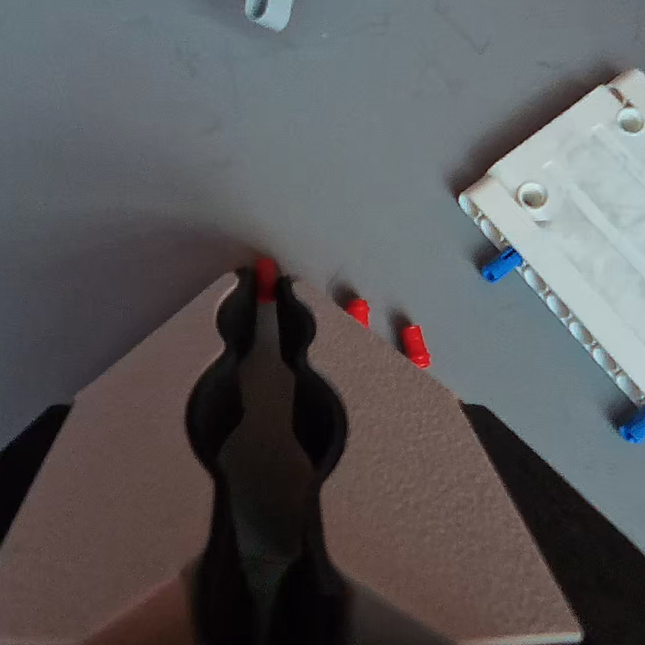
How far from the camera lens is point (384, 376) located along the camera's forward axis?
0.335 feet

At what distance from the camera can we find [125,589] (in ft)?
0.22

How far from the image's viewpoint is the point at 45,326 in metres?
0.15

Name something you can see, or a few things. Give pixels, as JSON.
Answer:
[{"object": "red pin", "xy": [266, 277]}]

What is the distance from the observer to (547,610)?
6.7 centimetres

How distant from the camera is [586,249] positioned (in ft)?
0.51

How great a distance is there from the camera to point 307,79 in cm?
16.9
